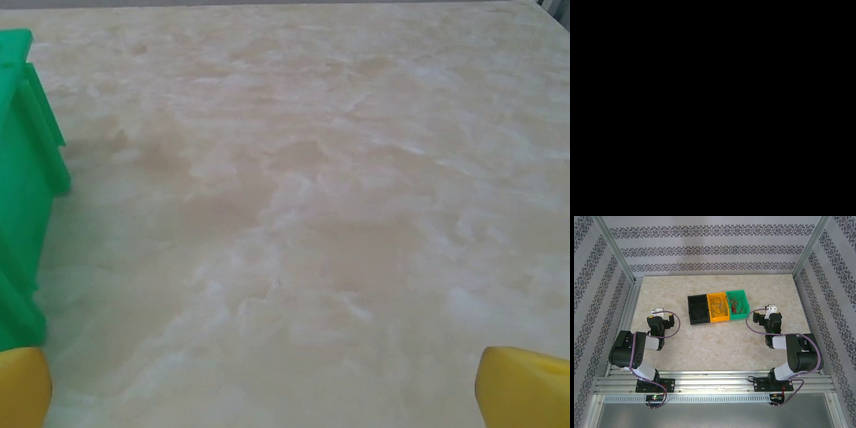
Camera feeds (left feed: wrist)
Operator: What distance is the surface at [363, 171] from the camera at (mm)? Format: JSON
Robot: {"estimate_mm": 259}
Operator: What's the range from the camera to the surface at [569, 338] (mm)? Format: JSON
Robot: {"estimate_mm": 193}
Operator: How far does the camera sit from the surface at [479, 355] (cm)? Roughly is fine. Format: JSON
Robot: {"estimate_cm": 19}
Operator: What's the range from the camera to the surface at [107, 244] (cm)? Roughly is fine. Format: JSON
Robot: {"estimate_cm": 22}
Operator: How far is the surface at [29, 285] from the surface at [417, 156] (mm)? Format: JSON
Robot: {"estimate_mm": 218}
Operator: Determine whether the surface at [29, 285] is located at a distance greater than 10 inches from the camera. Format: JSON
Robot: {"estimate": false}
